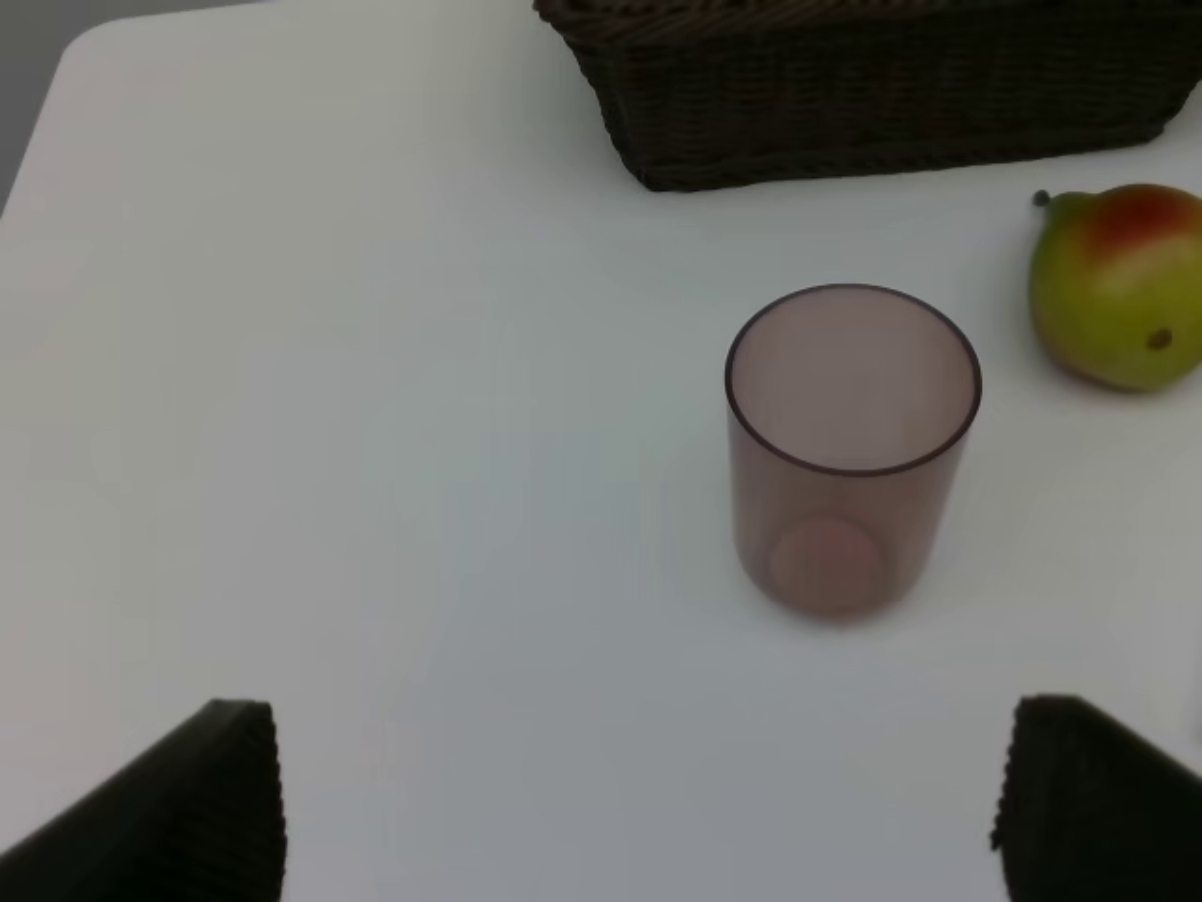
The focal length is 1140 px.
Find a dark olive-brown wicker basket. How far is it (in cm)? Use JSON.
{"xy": [862, 94], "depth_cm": 41.1}
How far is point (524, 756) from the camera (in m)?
0.340
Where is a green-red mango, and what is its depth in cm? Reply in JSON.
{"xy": [1118, 284], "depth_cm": 35.6}
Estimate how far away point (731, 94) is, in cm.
40.7
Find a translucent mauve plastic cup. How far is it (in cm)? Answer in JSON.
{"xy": [855, 451], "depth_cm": 34.0}
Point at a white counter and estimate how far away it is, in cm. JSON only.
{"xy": [376, 470], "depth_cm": 40.8}
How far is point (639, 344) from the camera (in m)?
0.430
